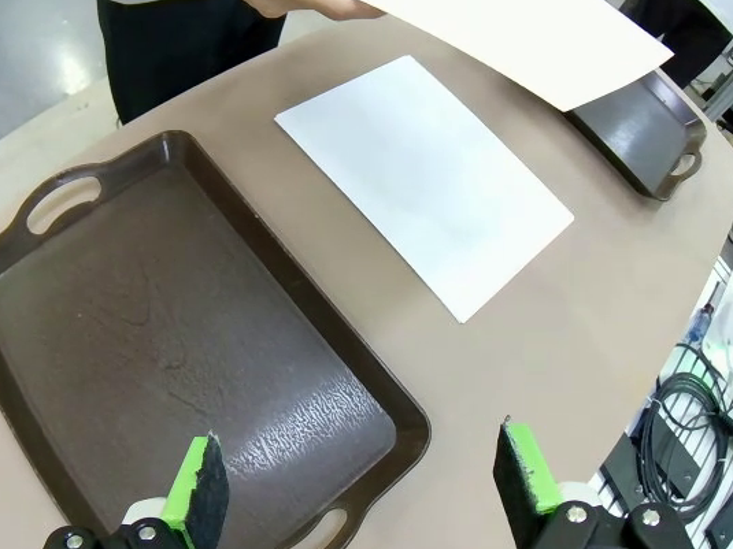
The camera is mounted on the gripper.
Question: How far is pixel (x=121, y=258) to pixel (x=488, y=493)?
1: 40.0 cm
2: 26.1 cm
Answer: 1

Question: Does pixel (x=524, y=106) fall at a range of less than 29 cm from the camera?
1: No
2: Yes
Answer: 1

Question: For the log: distance between pixel (x=524, y=106) and pixel (x=667, y=316)?
1: 33.2 cm
2: 21.2 cm
Answer: 1

Question: What's the camera's distance to pixel (x=362, y=305)?
1: 28.5 cm
2: 45.6 cm
3: 17.8 cm
4: 72.9 cm
Answer: 2

Question: Let me know the depth of pixel (x=165, y=207).
1: 83.7 cm
2: 23.9 cm
3: 44.7 cm
Answer: 3

Question: depth check: pixel (x=269, y=286) beyond pixel (x=667, y=316)?
1: No
2: Yes
Answer: 1

Question: Measure how far pixel (x=362, y=305) and pixel (x=269, y=286) are from each other.
1: 36.4 cm
2: 17.8 cm
3: 74.3 cm
4: 8.7 cm
Answer: 4

